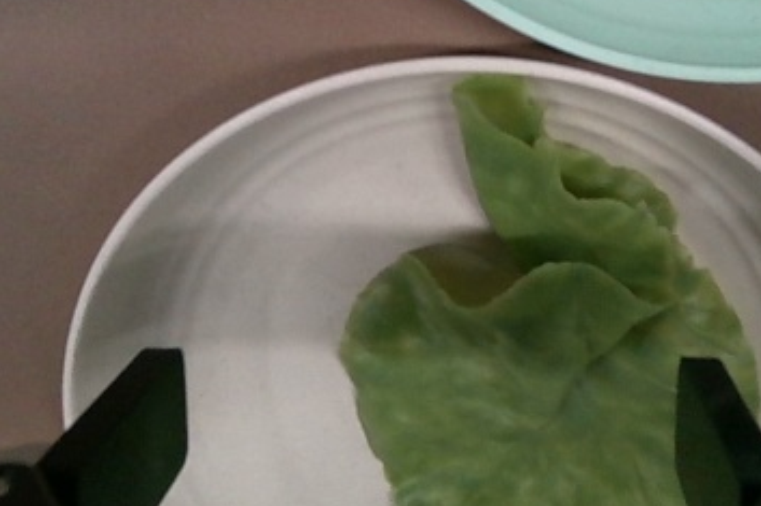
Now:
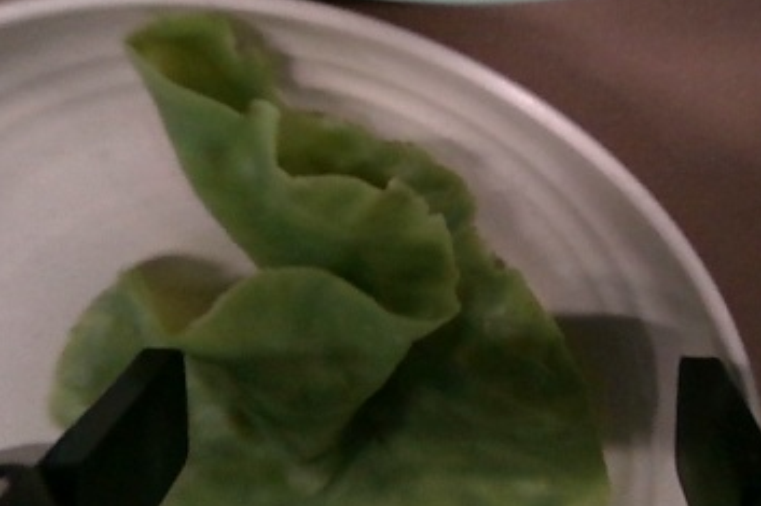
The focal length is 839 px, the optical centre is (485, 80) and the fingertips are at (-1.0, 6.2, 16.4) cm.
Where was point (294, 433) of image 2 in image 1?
[535, 382]
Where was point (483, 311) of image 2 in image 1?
[680, 298]
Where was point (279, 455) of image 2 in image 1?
[518, 398]
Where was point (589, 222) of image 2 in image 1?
out of view
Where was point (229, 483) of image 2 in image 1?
[473, 416]
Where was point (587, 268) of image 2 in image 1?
[757, 269]
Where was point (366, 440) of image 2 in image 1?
[575, 389]
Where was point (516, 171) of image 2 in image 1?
[713, 195]
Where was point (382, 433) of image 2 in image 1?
[587, 385]
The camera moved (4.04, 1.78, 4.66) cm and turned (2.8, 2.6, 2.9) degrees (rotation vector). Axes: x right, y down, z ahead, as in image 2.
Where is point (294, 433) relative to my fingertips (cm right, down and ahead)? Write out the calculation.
In image 1: (535, 382)
Lens distortion: small
Corrected for the turn = (535, 382) rotated by (-2.8, -2.6, -2.9) degrees = (514, 426)
Shift in x = 514 - 294 = 220 px
Pixels from centre = 514 - 485 = 29 px
Depth = (focal length * move right - pixels from centre * move ahead) / shift = (839 * 4.04 - 29 * 4.66) / 220 = (3389.56 - 135.14) / 220 = 3254.42 / 220 = 14.8 cm
Right of the camera = (x - centre x) * depth / focal length = (294 - 485) * 14.8 / 839 = -3.4 cm
Down from the camera = (y - centre y) * depth / focal length = (433 - 80) * 14.8 / 839 = 6.2 cm
From the fingertips = (right, down, depth) - fingertips = (-3.4, 6.2, 14.8) - (-1.0, 6.2, 16.4) = (-2.4, 0.0, -1.6) cm
Between the fingers? maybe
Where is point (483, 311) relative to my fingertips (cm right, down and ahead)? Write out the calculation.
In image 1: (680, 298)
Lens distortion: small
Corrected for the turn = (680, 298) rotated by (-2.8, -2.6, -2.9) degrees = (654, 331)
Shift in x = 654 - 483 = 171 px
Pixels from centre = 654 - 485 = 169 px
Depth = (focal length * move right - pixels from centre * move ahead) / shift = (839 * 4.04 - 169 * 4.66) / 171 = (3389.56 - 787.54) / 171 = 2602.02 / 171 = 15.2 cm
Right of the camera = (x - centre x) * depth / focal length = (483 - 485) * 15.2 / 839 = 0.0 cm
Down from the camera = (y - centre y) * depth / focal length = (311 - 80) * 15.2 / 839 = 4.2 cm
From the fingertips = (right, down, depth) - fingertips = (0.0, 4.2, 15.2) - (-1.0, 6.2, 16.4) = (1.0, -2.0, -1.2) cm
Between the fingers? no
